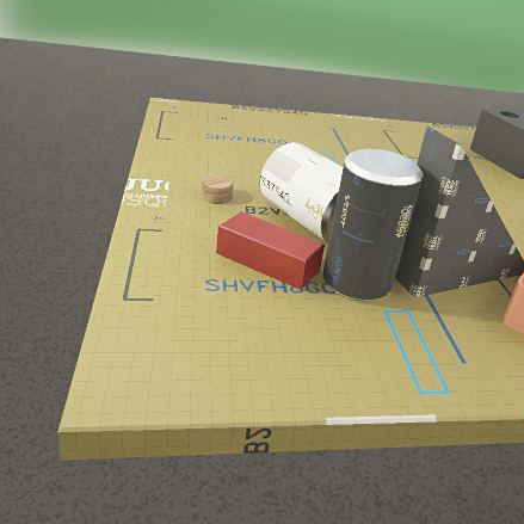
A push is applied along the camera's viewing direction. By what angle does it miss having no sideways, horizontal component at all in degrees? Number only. 57
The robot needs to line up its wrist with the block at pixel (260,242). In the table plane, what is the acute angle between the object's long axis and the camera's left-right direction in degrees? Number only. 32
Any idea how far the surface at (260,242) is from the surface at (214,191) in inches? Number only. 5
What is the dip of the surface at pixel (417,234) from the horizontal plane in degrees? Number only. 90
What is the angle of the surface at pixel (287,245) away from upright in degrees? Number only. 89
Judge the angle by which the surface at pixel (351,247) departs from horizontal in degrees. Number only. 90
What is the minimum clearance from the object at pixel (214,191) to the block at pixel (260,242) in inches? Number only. 3
